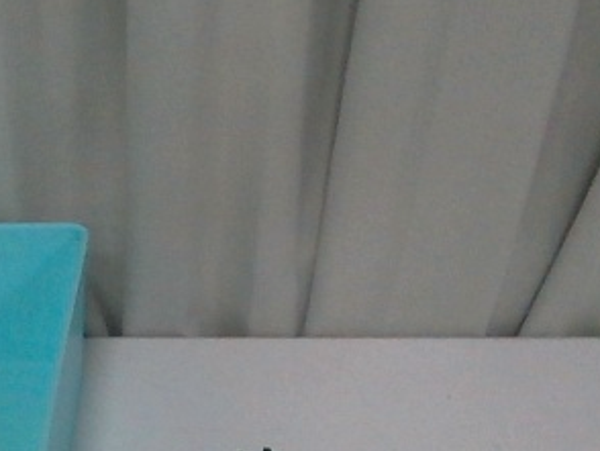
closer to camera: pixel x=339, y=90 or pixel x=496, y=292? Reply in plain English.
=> Depth-wise, of pixel x=339, y=90 and pixel x=496, y=292, the nearer is pixel x=339, y=90.
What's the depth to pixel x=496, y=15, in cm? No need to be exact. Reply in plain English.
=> The camera is separated from pixel x=496, y=15 by 46 centimetres.
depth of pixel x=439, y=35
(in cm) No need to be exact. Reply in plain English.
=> Pixel x=439, y=35 has a depth from the camera of 46 centimetres.
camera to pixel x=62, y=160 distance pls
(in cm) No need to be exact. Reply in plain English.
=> The range from the camera to pixel x=62, y=160 is 48 centimetres.
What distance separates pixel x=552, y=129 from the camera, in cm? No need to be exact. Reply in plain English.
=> The camera is separated from pixel x=552, y=129 by 52 centimetres.
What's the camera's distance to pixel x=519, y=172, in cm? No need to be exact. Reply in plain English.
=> In this image, the depth of pixel x=519, y=172 is roughly 52 centimetres.
